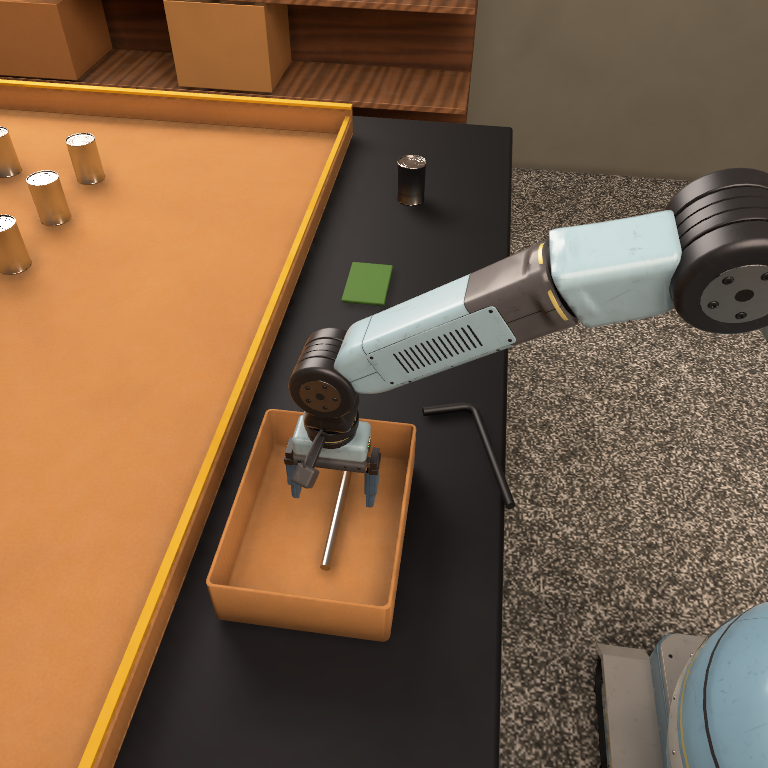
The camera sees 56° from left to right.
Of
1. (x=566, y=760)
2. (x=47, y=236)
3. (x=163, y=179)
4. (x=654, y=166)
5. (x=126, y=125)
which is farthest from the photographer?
(x=654, y=166)

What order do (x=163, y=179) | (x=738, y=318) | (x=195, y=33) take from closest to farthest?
1. (x=738, y=318)
2. (x=163, y=179)
3. (x=195, y=33)

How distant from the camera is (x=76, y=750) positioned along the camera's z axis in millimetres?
864

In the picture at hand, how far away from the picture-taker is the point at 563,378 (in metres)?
2.397

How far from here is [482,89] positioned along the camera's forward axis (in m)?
3.211

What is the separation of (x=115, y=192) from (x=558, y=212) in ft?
6.490

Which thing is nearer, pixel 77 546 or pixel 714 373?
pixel 77 546

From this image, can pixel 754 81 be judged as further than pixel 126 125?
Yes

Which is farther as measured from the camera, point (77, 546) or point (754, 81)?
point (754, 81)

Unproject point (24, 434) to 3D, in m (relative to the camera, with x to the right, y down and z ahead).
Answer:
(-0.604, 0.085, 1.223)

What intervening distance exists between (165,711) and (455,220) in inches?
48.64

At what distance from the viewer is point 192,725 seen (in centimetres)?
89.1

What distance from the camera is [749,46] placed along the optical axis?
2.948 meters

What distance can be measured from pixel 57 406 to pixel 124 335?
204 millimetres

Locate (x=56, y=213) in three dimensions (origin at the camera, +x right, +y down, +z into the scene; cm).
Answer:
(-75.1, -39.1, 167.1)

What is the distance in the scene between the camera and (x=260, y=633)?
97.8cm

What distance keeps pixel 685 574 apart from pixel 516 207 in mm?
1826

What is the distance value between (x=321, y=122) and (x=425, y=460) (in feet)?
4.002

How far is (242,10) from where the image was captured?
2.514 m

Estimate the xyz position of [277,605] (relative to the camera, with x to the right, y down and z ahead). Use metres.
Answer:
(-0.137, 0.285, 0.938)

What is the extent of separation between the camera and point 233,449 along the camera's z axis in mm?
1208

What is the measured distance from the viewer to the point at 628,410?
2.295 meters

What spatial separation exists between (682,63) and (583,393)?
1636 mm
